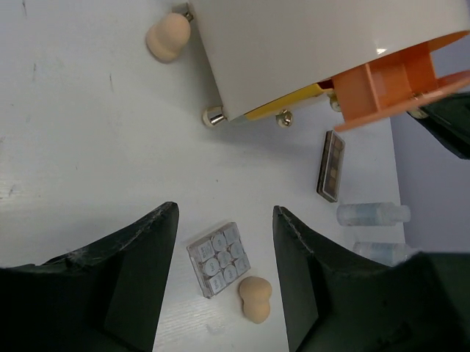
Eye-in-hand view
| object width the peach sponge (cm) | 3.7 |
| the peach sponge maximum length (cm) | 5.3 |
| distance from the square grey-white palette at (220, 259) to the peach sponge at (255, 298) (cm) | 6.4 |
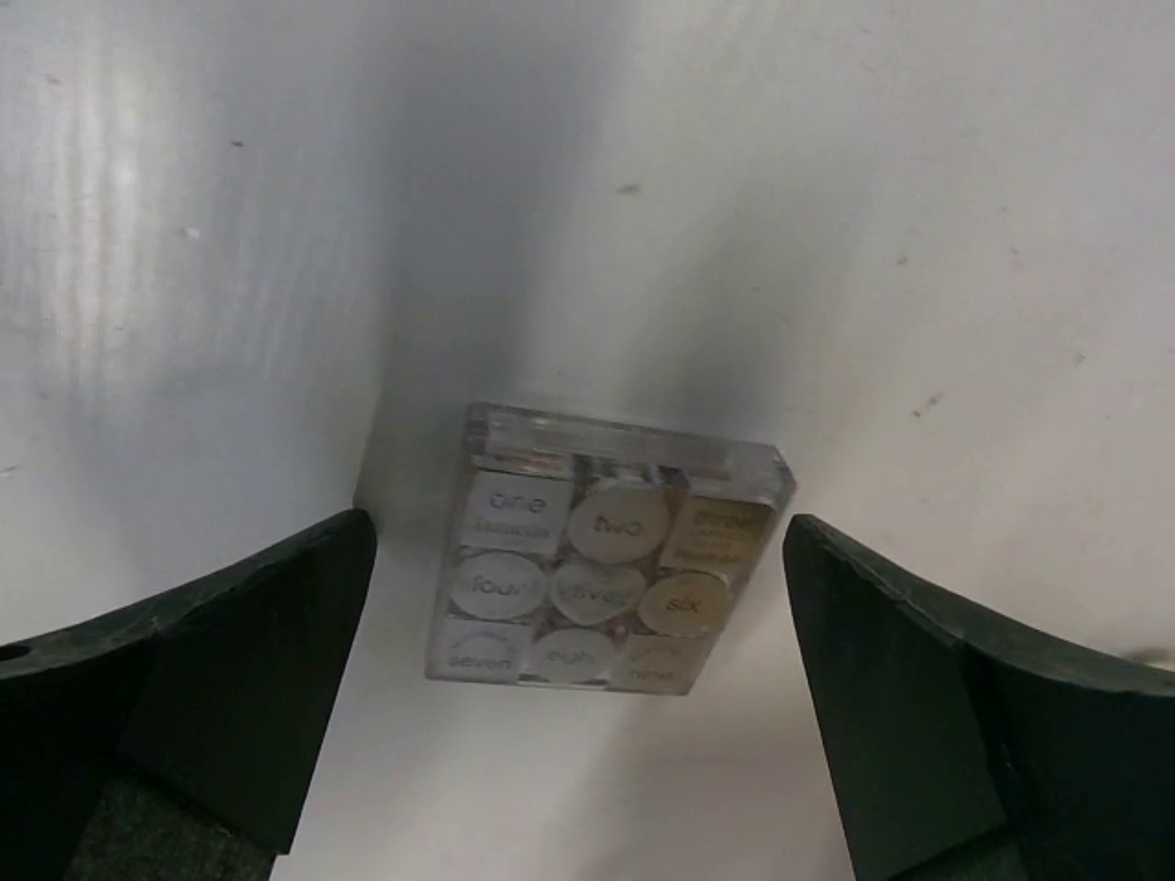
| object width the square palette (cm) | 6.0 |
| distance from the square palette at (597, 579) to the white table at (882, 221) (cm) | 8.4 |
